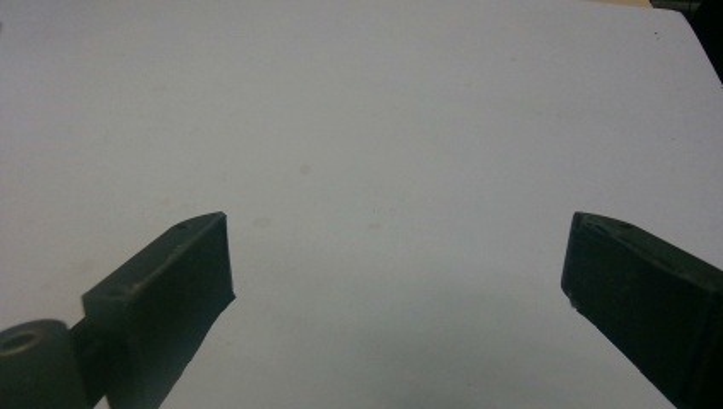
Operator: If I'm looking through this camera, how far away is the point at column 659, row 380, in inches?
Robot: 2.7
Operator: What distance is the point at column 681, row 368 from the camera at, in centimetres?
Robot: 6.3
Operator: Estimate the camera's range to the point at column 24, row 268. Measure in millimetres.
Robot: 186
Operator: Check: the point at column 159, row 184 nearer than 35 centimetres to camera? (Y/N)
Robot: Y
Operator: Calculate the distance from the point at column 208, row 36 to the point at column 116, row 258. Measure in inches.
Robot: 10.1
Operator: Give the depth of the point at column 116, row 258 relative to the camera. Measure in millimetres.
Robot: 187
